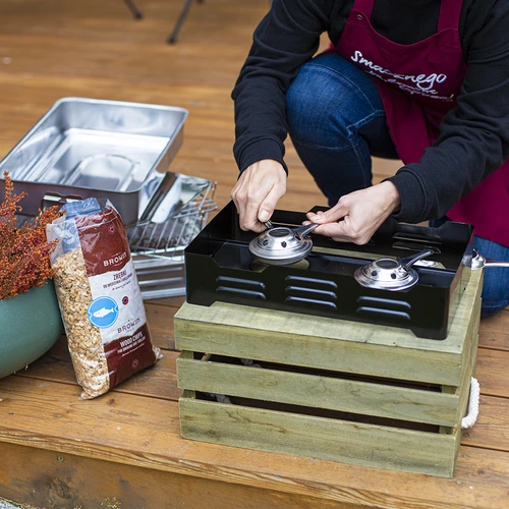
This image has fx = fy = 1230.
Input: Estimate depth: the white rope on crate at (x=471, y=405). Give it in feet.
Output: 6.2 feet
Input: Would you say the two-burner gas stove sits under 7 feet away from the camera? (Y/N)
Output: Y
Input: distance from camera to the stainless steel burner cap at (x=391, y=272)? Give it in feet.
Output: 5.6 feet
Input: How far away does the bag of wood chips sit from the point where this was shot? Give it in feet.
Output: 6.2 feet
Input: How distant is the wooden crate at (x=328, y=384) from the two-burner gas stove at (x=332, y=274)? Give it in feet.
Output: 0.5 feet
